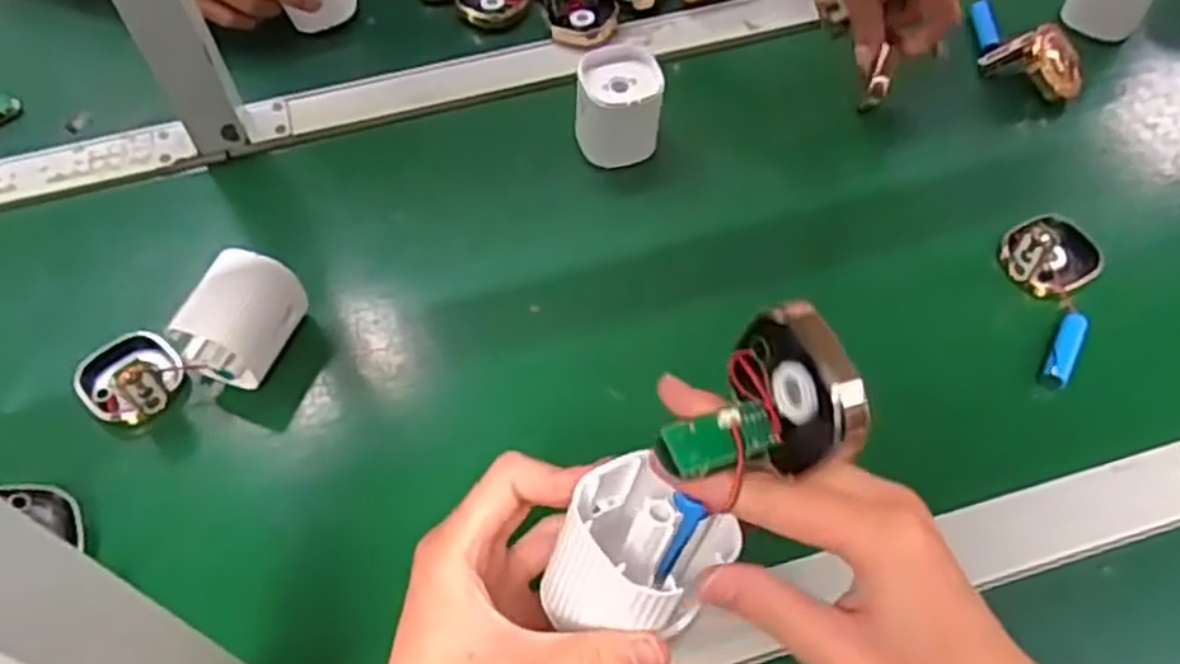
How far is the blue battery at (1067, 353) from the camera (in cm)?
52.1
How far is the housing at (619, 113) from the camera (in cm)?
61.2
